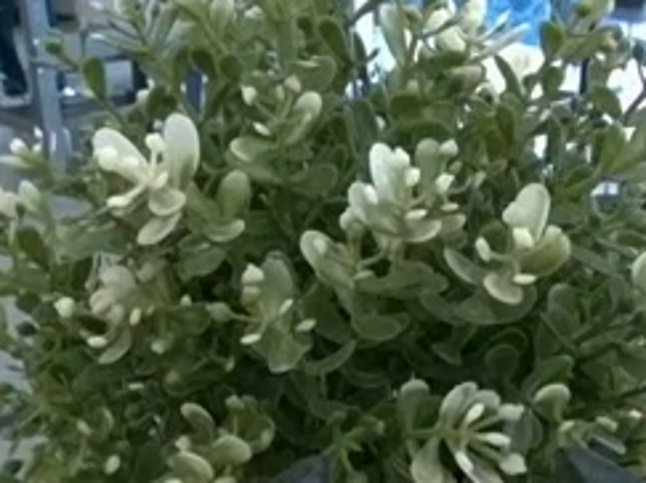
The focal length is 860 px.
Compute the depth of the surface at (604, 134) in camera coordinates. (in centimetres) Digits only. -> 15.6
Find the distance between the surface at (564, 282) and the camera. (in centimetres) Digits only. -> 14.8
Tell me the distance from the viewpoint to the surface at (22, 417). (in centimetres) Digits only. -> 17.7
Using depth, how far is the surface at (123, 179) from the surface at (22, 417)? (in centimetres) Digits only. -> 6.7
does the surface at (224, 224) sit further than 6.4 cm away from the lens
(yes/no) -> yes
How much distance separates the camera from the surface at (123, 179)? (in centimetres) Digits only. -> 14.0
